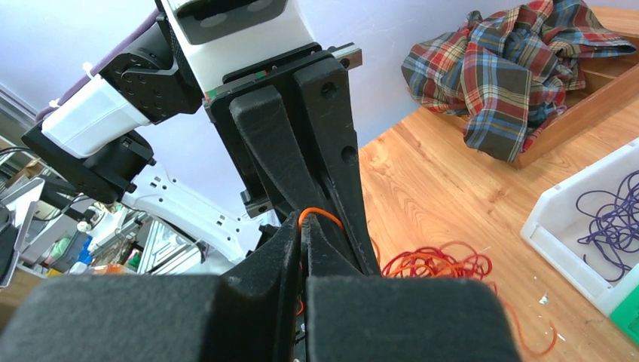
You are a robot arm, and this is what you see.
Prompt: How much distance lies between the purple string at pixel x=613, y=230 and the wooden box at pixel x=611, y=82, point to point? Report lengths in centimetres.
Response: 22.7

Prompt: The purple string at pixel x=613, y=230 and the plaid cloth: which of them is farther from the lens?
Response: plaid cloth

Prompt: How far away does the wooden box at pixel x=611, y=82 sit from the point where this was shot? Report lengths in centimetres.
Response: 46.0

